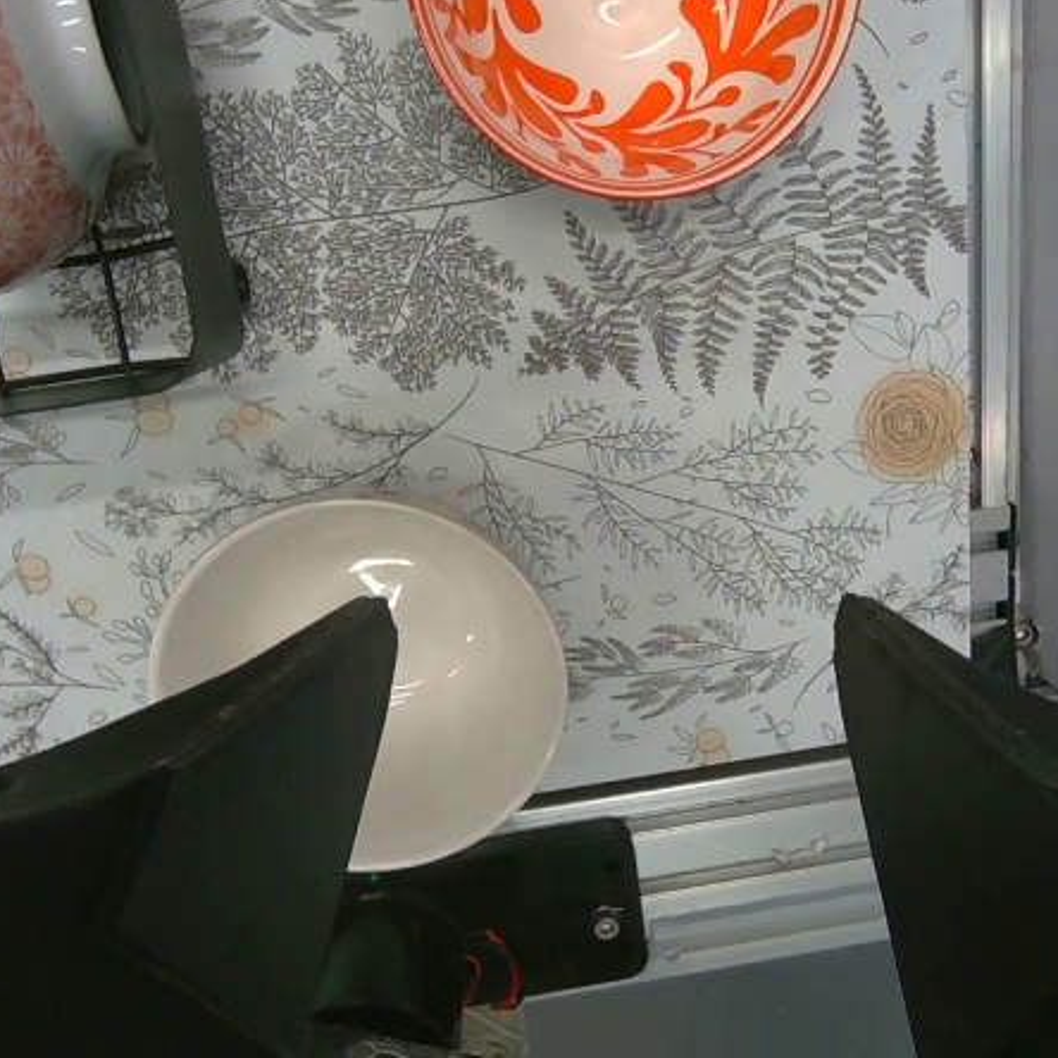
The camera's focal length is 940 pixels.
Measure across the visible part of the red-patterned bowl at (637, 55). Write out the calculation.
Physical span ≈ 10.4 cm
Edge pixels: (430, 55), (842, 55)
Span in pixels = 842 − 430 = 412 px
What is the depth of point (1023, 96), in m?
0.34
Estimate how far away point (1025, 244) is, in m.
0.35
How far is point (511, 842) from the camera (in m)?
0.36
